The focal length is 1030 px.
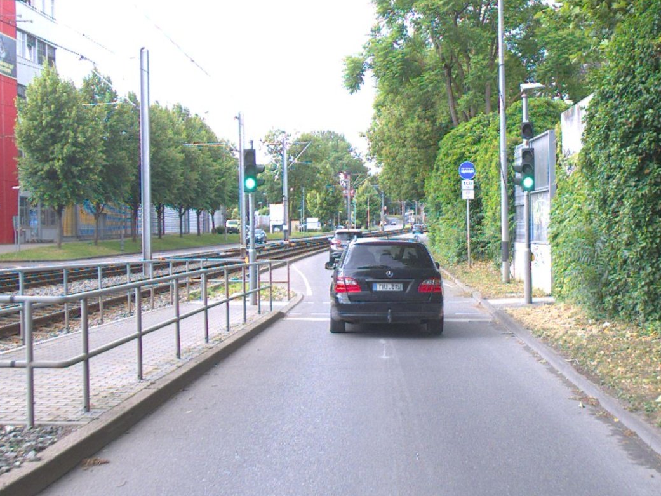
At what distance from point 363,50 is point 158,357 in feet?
121

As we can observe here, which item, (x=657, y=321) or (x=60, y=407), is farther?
(x=657, y=321)

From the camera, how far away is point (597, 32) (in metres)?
17.8

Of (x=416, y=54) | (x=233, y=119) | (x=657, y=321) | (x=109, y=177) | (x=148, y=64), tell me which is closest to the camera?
(x=657, y=321)

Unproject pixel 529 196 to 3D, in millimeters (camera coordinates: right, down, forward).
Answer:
(5156, -1276, 26263)

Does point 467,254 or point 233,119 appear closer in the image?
point 467,254

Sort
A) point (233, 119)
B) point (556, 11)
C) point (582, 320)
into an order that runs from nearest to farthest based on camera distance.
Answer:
point (582, 320) < point (556, 11) < point (233, 119)

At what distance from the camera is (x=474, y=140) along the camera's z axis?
3586cm

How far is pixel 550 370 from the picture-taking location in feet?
39.3

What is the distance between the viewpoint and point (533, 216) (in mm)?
25658

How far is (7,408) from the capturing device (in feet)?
27.7

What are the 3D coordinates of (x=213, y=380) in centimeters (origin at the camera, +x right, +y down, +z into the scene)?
(-124, 134, 1113)

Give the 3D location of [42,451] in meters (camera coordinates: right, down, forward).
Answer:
(-1.85, 1.25, 6.79)

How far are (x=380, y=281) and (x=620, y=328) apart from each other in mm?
3446

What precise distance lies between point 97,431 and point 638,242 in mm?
8062

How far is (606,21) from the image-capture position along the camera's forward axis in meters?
15.3

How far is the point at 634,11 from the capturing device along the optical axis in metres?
14.8

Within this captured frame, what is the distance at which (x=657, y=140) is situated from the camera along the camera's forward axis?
42.6 ft

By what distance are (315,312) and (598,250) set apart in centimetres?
775

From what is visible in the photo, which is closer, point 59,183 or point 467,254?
point 467,254

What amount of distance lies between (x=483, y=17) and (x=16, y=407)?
132 feet

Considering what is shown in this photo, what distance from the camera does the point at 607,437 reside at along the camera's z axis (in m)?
7.92

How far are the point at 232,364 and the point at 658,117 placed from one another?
240 inches
